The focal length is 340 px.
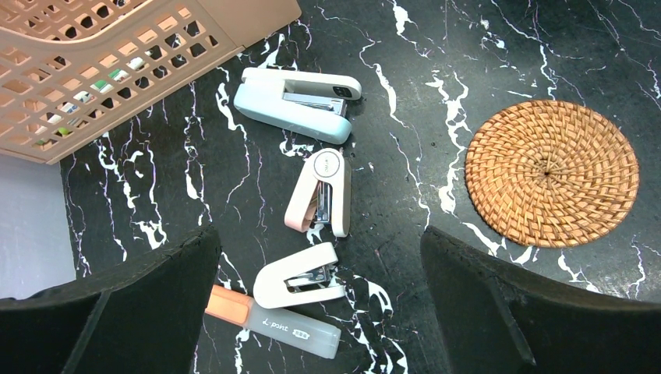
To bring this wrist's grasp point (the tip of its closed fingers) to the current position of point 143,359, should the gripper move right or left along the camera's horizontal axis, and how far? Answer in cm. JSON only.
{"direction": "left", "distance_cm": 4.3}

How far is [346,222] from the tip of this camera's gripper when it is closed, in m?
0.108

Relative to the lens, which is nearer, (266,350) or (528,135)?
(528,135)

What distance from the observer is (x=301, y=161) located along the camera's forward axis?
11.36 inches

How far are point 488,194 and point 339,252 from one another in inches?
4.64

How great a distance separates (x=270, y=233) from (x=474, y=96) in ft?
0.644

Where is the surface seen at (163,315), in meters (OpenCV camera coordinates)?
(-0.045, 0.035, 0.094)

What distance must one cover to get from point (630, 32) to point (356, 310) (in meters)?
0.283

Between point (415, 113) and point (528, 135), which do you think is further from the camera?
point (415, 113)

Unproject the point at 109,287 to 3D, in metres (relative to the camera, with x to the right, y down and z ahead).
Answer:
(-0.048, 0.022, 0.075)

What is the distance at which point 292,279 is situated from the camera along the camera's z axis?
0.250 m

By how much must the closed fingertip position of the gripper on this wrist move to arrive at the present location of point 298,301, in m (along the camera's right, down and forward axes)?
(-0.016, 0.061, 0.091)

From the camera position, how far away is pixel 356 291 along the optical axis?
0.843 feet

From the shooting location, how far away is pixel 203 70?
1.078ft

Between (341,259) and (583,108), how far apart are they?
205 millimetres

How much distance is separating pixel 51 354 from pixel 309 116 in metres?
0.227

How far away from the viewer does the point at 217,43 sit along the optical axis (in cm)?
31.7

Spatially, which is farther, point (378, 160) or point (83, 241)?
point (83, 241)

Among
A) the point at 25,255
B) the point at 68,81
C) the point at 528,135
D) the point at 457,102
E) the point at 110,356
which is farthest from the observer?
the point at 25,255

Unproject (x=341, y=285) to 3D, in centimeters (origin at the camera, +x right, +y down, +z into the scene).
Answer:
(1.3, 6.9, 24.6)

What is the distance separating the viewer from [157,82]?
324mm

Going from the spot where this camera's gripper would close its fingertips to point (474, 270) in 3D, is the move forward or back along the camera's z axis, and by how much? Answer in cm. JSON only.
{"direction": "back", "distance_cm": 4.8}

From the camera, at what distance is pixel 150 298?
0.086 m

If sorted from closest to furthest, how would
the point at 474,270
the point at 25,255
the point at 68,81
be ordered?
the point at 474,270 → the point at 68,81 → the point at 25,255

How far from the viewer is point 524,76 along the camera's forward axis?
0.253 meters

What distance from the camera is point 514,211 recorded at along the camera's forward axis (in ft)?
0.767

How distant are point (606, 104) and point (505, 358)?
23.9 centimetres
